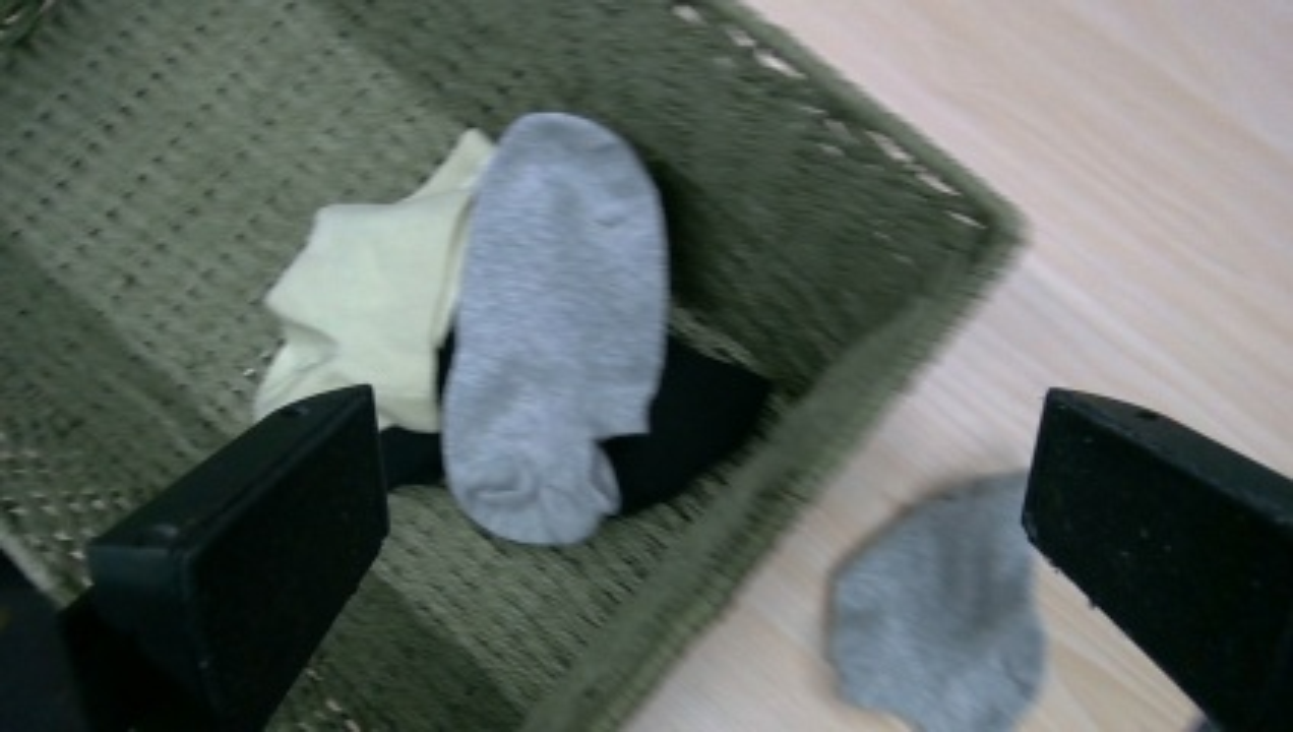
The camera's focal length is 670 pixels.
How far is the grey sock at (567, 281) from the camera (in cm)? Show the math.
Real size ≈ 15.5 cm
Opposite edges: (529, 542), (591, 123)
Size in the image = sqrt((591 - 529)^2 + (542 - 123)^2) = 424 px
Depth = focal length * real size / size in the image = 670 * 15.5 / 424 = 24.5 cm
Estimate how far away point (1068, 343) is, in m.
0.272
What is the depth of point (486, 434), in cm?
24.5
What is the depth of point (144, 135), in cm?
29.4
